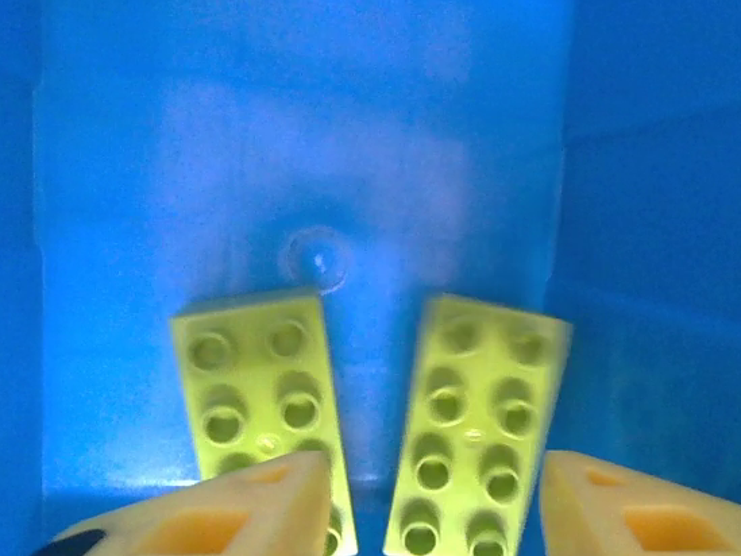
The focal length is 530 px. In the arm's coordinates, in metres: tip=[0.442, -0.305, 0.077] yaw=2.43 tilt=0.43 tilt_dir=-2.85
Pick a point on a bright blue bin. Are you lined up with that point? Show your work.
Bright blue bin: pixel (602, 142)
Where the gripper would land: (402, 421)
Offset right in the image ≈ 0.046 m
Offset up in the image ≈ 0.065 m
Image right, in the arm's axes = (cos(yaw), sin(yaw)) = (cos(2.43), sin(2.43)) = (-0.757, 0.653)
Image up, in the arm's axes = (-sin(yaw), cos(yaw)) = (-0.653, -0.757)
Move = offset right × image right + offset up × image up = 0.046 × (-0.757, 0.653) + 0.065 × (-0.653, -0.757) = (-0.077, -0.019) m
Goal = tip + move = (0.442, -0.305) + (-0.077, -0.019) = (0.365, -0.324) m
Length of the move = √((-0.077)² + (-0.019)²) = 0.079 m
Lined up (within 0.02 m)? 0.079 ≥ 0.02, so no
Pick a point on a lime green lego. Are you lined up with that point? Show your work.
Lime green lego: pixel (489, 360)
Where the gripper would land: (402, 421)
Offset right in the image ≈ 0.019 m
Offset up in the image ≈ 0.014 m
Image right, in the arm's axes = (cos(yaw), sin(yaw)) = (cos(2.43), sin(2.43)) = (-0.757, 0.653)
Image up, in the arm's axes = (-sin(yaw), cos(yaw)) = (-0.653, -0.757)
Move = offset right × image right + offset up × image up = 0.019 × (-0.757, 0.653) + 0.014 × (-0.653, -0.757) = (-0.024, 0.002) m
Goal = tip + move = (0.442, -0.305) + (-0.024, 0.002) = (0.418, -0.303) m
Length of the move = √((-0.024)² + 0.002²) = 0.024 m
Lined up (within 0.02 m)? 0.024 ≥ 0.02, so no
